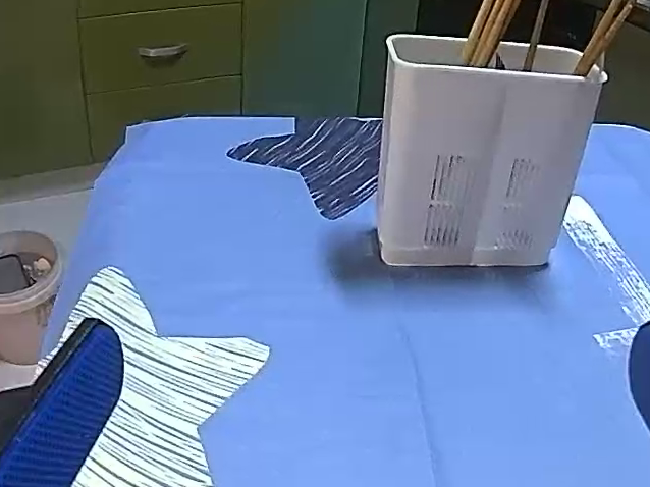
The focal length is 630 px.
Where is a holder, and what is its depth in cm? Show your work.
Location: (487, 160)
Endpoints: (381, 148), (580, 162)
Size in pixels = sqrt((580 - 381)^2 + (162 - 148)^2) = 199 px
Real size ≈ 14.0 cm
Distance = focal length * real size / size in pixels = 630 * 14.0 / 199 = 44.3 cm
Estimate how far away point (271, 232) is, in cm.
48.4
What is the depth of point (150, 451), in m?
0.29
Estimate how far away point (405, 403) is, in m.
0.34
